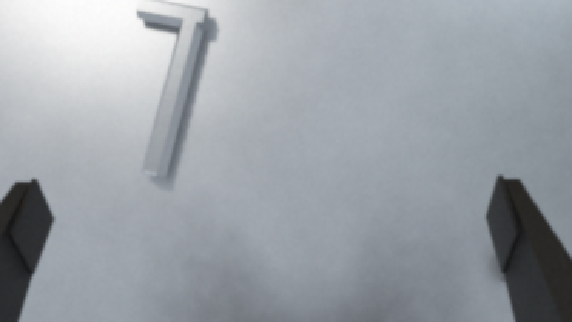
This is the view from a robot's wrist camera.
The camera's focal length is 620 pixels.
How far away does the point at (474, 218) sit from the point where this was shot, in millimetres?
229 millimetres
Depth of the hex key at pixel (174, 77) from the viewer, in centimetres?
23.5 centimetres
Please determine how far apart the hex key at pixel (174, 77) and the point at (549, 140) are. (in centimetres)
14.3 centimetres
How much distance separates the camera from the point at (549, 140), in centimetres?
23.1 centimetres
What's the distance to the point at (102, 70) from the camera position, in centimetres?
24.7 centimetres
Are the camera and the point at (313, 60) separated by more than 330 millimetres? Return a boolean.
false
